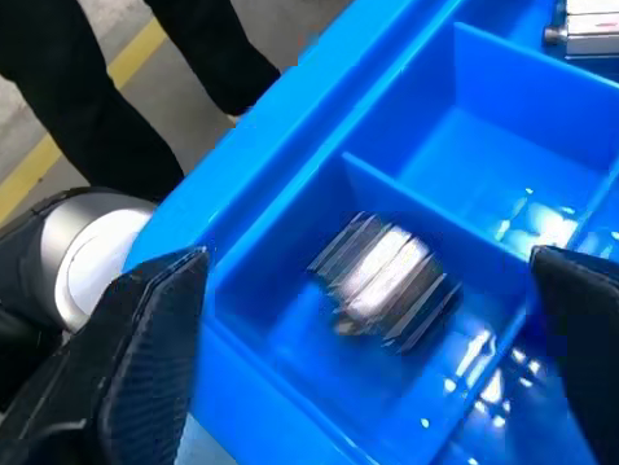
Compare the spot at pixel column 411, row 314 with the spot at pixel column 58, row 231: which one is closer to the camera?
The closer one is the spot at pixel column 411, row 314.

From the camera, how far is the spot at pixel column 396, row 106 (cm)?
Estimated at 14.0cm.

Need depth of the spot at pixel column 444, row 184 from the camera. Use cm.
Maybe 16.1cm.

